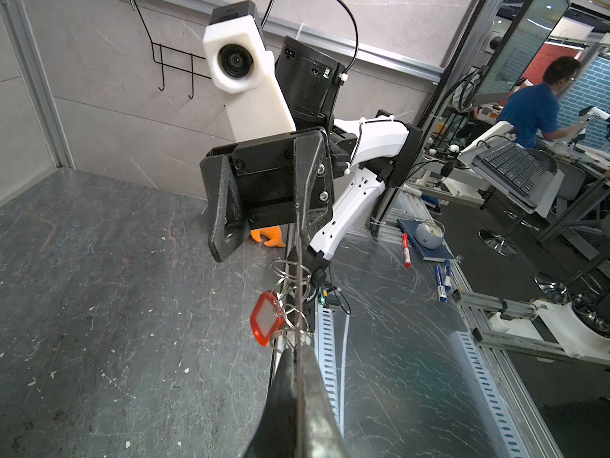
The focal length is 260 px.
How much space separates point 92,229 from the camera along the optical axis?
0.622m

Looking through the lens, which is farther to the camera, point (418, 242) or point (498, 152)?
point (418, 242)

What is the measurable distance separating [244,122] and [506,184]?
0.578 m

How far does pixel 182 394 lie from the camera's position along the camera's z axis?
44.3 centimetres

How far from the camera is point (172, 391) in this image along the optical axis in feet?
1.450

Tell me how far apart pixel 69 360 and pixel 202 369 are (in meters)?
0.217

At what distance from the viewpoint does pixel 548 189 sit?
614mm

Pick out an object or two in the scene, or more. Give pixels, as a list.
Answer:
- rings [291,285]

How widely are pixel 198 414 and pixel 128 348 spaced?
0.173m

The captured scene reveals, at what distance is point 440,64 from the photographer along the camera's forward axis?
615 mm

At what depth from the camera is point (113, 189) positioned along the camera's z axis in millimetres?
735

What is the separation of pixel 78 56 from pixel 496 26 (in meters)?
0.998

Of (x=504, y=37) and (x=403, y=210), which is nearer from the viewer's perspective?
(x=504, y=37)

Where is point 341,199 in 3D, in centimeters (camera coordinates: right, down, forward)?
(7.6, -6.0, 54.5)

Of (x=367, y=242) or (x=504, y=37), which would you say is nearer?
(x=504, y=37)

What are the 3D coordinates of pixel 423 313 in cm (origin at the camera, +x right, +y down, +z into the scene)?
(31.5, 20.9, 70.2)

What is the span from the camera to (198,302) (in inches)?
22.16

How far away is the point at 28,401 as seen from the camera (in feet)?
1.263
